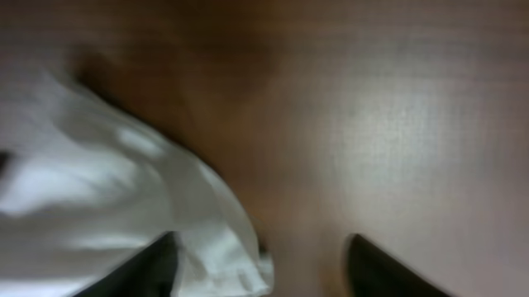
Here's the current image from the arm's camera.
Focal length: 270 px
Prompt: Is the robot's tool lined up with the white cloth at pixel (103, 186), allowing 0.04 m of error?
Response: nope

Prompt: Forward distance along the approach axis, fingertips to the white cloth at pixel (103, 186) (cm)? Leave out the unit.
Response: 4.3

